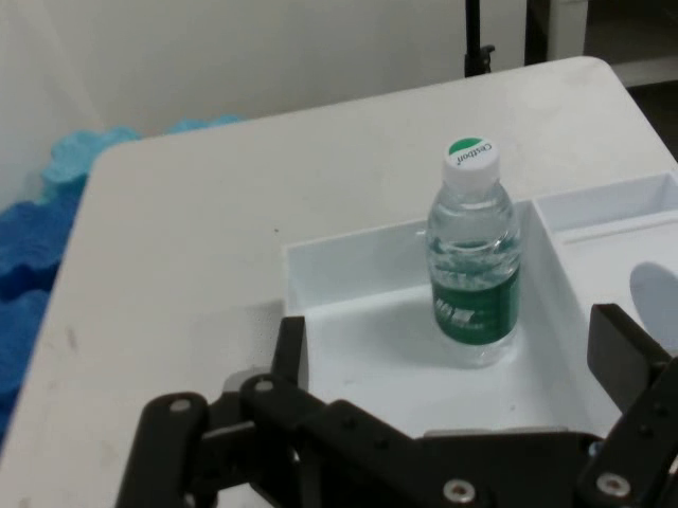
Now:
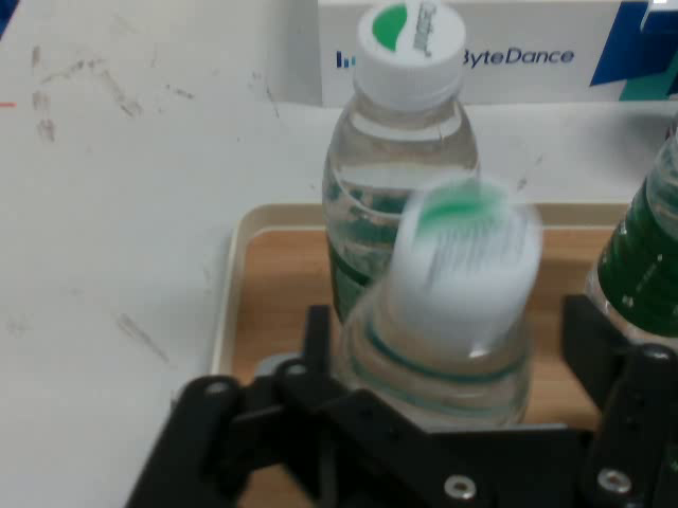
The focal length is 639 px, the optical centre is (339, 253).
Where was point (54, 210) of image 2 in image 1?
out of view
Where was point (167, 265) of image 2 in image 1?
out of view
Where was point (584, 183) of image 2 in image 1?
out of view
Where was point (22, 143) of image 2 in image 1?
out of view
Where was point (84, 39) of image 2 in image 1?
[64, 489]
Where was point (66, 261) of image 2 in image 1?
out of view
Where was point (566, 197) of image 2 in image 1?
out of view
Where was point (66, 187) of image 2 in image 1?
out of view
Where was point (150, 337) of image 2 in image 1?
out of view
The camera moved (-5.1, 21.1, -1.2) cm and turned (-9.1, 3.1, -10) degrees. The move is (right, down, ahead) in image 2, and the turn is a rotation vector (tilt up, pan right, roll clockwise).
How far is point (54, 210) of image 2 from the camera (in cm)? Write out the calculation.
In image 1: out of view, so can't triangulate
Estimated depth ≈ 37.5 cm
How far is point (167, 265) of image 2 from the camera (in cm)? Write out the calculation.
In image 1: out of view, so can't triangulate
Estimated depth ≈ 35.3 cm
